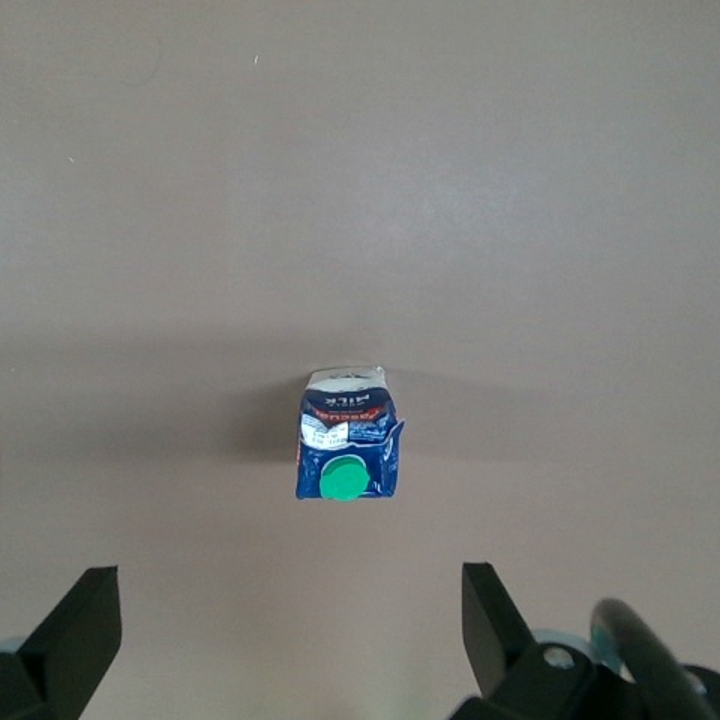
Q: Along the approach vector, what's the offset from the TCP to the milk at pixel (353, 450), in millimeters? Return JSON.
A: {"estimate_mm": 238}
Q: Is the milk at pixel (353, 450) sitting left or right of the fingertips? Return JSON.
A: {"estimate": "right"}
